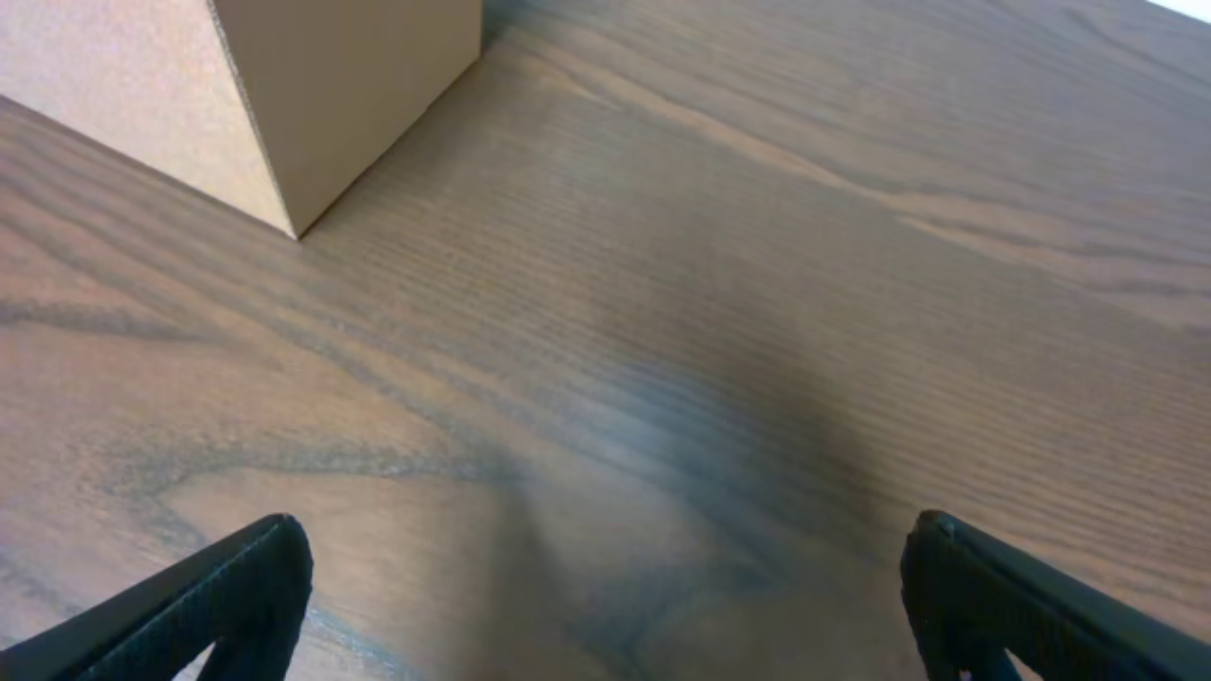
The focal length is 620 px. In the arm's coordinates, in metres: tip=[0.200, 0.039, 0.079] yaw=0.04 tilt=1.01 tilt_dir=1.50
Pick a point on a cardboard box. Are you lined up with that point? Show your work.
Cardboard box: pixel (250, 93)
Going straight down, the gripper lands at: (544, 639)
Error right in the picture ≈ -0.096 m
Error up in the picture ≈ 0.130 m
Picture right, in the arm's axes = (cos(yaw), sin(yaw)) = (cos(0.04), sin(0.04)) = (0.999, 0.040)
Picture up, in the arm's axes = (-sin(yaw), cos(yaw)) = (-0.040, 0.999)
Move = error right × picture right + error up × picture up = -0.096 × (0.999, 0.040) + 0.130 × (-0.040, 0.999) = (-0.101, 0.126) m
Goal = tip + move = (0.200, 0.039) + (-0.101, 0.126) = (0.099, 0.165) m
Length of the move = √((-0.101)² + 0.126²) = 0.161 m
Lined up (within 0.02 m)? 0.161 ≥ 0.02, so no
